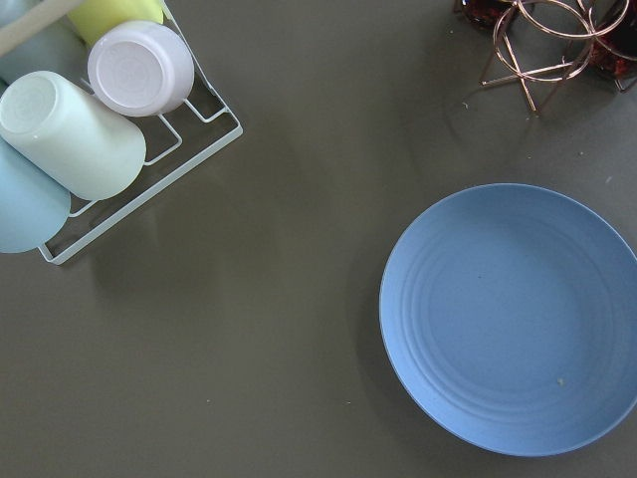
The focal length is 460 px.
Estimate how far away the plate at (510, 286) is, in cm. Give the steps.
True size ≈ 22.6 cm
Opposite edges: (508, 184), (508, 453)
Apparent size = 453 − 184 = 269 px
Distance = focal length × true size / apparent size = 460 × 22.6 / 269 = 38.6 cm
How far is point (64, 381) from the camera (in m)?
0.43
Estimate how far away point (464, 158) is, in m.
0.45
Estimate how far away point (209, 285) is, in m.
0.44
